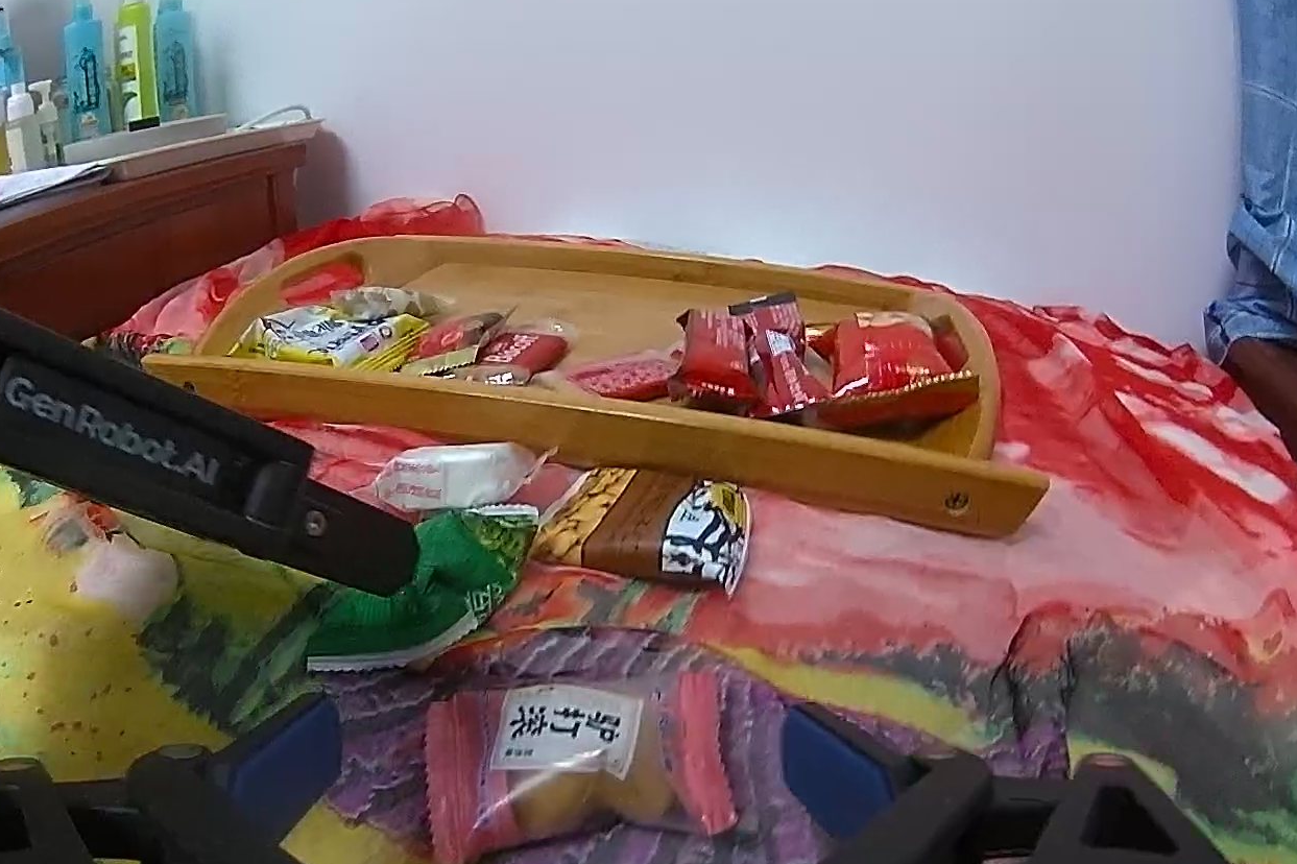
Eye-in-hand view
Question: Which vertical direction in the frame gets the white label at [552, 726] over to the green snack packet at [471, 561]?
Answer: Up.

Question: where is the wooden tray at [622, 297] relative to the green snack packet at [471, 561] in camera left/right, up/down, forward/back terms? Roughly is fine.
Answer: Right: 6 cm, then up: 14 cm, then forward: 23 cm.

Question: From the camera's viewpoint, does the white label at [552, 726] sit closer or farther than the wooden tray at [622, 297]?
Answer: Closer.

